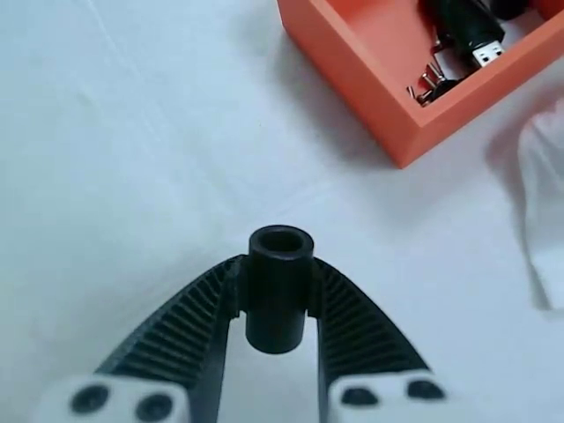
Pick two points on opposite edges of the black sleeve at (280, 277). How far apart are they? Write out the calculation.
Physical size ~ 4.3 cm
Edges: (278, 354), (282, 226)
Size in pixels = sqrt((282 - 278)**2 + (354 - 226)**2) = 128 px
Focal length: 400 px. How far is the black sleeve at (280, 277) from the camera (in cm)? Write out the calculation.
Depth = focal length * physical size / size in pixels = 400 * 4.3 / 128 = 13.4 cm
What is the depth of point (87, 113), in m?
0.223
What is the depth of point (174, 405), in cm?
7.1
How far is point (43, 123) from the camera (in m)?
0.226
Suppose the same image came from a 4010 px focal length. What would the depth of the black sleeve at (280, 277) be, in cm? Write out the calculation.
Depth = focal length * physical size / size in pixels = 4010 * 4.3 / 128 = 134.7 cm
